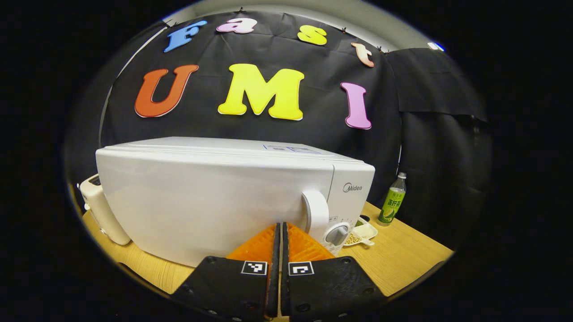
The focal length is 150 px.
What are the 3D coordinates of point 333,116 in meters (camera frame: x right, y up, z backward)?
(0.211, 0.226, -0.563)

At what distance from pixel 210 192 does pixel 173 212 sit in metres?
0.06

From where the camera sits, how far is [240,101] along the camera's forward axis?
1.568ft

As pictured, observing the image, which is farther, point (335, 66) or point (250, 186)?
point (335, 66)

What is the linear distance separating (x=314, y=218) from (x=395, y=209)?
1.328ft

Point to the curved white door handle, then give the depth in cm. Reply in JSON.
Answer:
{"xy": [314, 213], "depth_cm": 12.2}

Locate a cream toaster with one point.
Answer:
(100, 213)

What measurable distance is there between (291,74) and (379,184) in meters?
0.79

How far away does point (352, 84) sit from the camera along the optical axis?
0.56 metres

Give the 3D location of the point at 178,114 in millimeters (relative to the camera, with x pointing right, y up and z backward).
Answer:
(-406, 213, -407)

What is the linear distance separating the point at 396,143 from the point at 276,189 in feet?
2.94

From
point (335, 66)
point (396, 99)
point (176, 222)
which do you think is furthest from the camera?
point (396, 99)

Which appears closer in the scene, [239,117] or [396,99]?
[239,117]

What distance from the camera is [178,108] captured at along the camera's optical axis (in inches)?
15.88

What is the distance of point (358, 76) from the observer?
0.56 m

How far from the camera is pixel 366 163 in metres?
0.63

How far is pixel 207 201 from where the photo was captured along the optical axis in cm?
11.7

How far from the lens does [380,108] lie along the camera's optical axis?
615mm

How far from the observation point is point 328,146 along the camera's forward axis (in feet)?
1.88

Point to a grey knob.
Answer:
(338,233)

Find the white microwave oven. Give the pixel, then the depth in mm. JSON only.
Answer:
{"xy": [215, 196], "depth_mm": 118}
